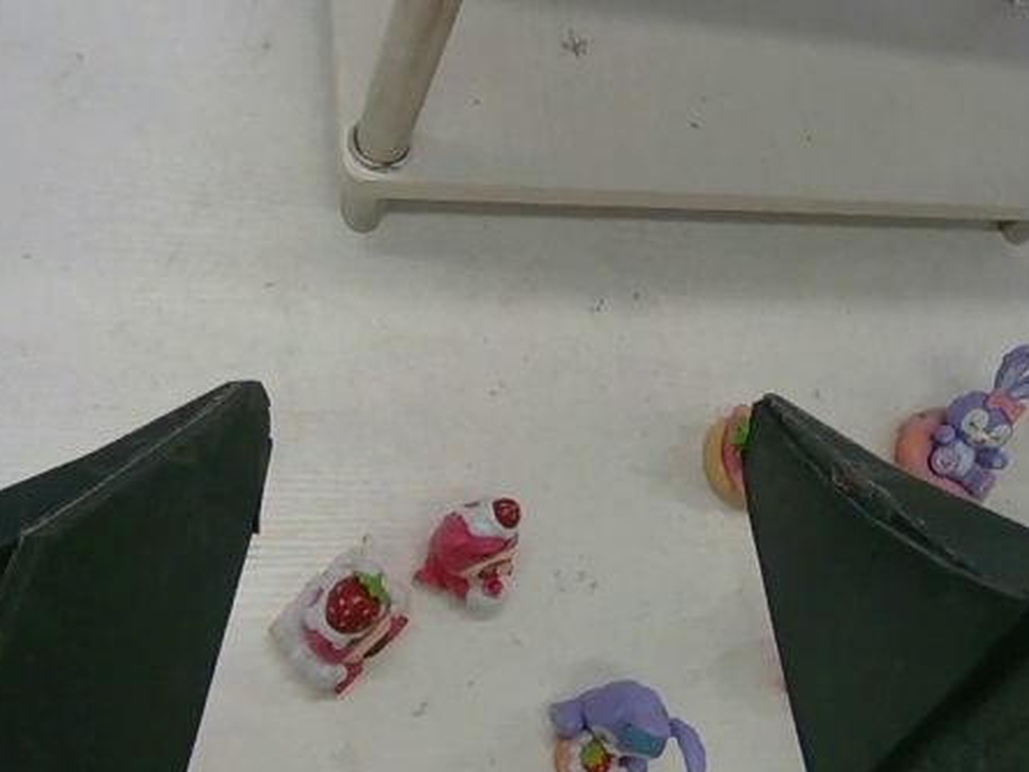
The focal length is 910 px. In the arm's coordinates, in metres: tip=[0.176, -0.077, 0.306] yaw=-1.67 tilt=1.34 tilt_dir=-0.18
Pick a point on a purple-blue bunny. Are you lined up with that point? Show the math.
Purple-blue bunny: pixel (623, 713)
Where the gripper would land if it went straight down: (333, 590)
Error right in the image ≈ 0.126 m
Error up in the image ≈ -0.041 m
Image right, in the arm's axes = (cos(yaw), sin(yaw)) = (cos(-1.67), sin(-1.67)) = (-0.099, -0.995)
Image up, in the arm's axes = (-sin(yaw), cos(yaw)) = (0.995, -0.099)
Move = error right * image right + error up * image up = 0.126 * (-0.099, -0.995) + (-0.041) * (0.995, -0.099) = (-0.053, -0.121) m
Goal = tip + move = (0.176, -0.077) + (-0.053, -0.121) = (0.123, -0.198) m
Distance to move = sqrt((-0.053)^2 + (-0.121)^2) = 0.132 m
Lined up (within 0.02 m)? 0.132 >= 0.02, so no
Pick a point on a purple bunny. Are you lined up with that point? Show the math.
Purple bunny: pixel (972, 433)
Where the gripper would land if it went straight down: (333, 590)
Error right in the image ≈ 0.347 m
Error up in the image ≈ 0.107 m
Image right, in the arm's axes = (cos(yaw), sin(yaw)) = (cos(-1.67), sin(-1.67)) = (-0.099, -0.995)
Image up, in the arm's axes = (-sin(yaw), cos(yaw)) = (0.995, -0.099)
Move = error right * image right + error up * image up = 0.347 * (-0.099, -0.995) + 0.107 * (0.995, -0.099) = (0.072, -0.356) m
Goal = tip + move = (0.176, -0.077) + (0.072, -0.356) = (0.248, -0.433) m
Distance to move = sqrt(0.072^2 + (-0.356)^2) = 0.363 m
Lined up (within 0.02 m)? 0.363 >= 0.02, so no
